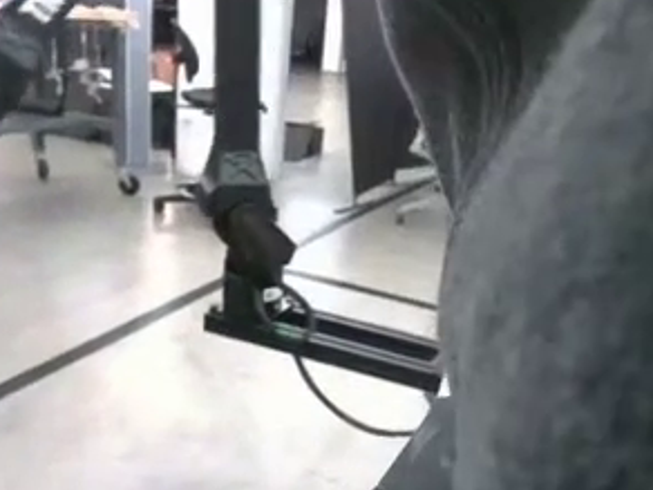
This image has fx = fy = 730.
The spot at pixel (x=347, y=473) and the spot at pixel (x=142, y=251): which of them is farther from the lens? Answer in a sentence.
The spot at pixel (x=142, y=251) is the farther one.
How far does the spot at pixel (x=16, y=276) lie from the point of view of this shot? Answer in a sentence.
I'd estimate 3.04m.
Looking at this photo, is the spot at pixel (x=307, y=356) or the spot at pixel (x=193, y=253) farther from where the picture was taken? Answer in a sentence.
I'd go with the spot at pixel (x=193, y=253).
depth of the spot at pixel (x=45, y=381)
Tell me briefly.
Roughly 2.27m from the viewpoint.
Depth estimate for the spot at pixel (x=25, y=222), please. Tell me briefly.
Estimated at 3.66m.
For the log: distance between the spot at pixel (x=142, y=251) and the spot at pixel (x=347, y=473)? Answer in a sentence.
My estimate is 1.86m.
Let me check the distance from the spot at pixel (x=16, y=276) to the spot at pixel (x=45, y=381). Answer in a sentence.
My estimate is 0.90m.
